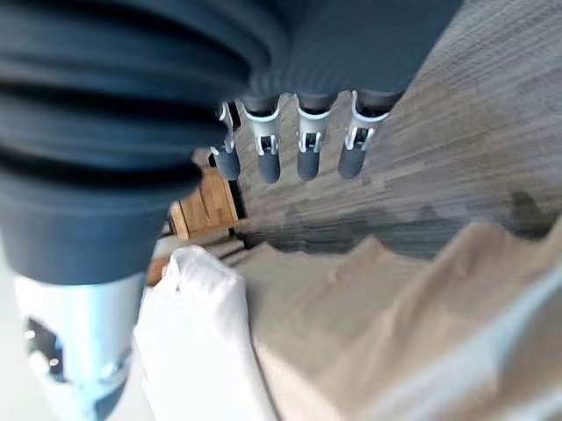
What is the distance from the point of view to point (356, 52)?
0.07 metres

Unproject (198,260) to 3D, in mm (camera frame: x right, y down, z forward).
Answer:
(-223, 120, 896)

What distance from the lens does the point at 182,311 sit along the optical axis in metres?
0.75

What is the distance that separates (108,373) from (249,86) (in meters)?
0.12

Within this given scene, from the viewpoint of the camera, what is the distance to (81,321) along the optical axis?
84 mm

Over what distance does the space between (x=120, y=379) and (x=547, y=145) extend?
27.60 inches

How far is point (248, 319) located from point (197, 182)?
52.2cm

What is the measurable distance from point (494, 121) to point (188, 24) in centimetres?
70.2

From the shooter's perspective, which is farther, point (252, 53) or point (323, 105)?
point (323, 105)

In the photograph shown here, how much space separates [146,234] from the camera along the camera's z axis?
0.08m

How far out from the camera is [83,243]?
6.7 cm

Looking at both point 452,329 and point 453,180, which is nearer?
point 452,329

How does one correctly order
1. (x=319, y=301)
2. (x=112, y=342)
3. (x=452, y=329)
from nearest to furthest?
(x=112, y=342), (x=452, y=329), (x=319, y=301)

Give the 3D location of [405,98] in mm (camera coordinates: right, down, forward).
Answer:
(344, -314, 697)

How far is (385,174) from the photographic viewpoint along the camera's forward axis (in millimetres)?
786

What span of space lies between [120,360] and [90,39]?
0.366ft

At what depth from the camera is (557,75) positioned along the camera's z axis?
1.498ft

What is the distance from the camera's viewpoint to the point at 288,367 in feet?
1.27

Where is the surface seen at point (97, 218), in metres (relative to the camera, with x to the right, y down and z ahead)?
(-0.039, -0.001, 0.064)

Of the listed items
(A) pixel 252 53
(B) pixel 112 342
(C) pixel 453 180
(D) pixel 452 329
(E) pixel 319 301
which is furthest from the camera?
(C) pixel 453 180

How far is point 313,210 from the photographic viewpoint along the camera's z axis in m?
1.10

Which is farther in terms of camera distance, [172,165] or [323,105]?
[323,105]

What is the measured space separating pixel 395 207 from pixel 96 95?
82.2 centimetres
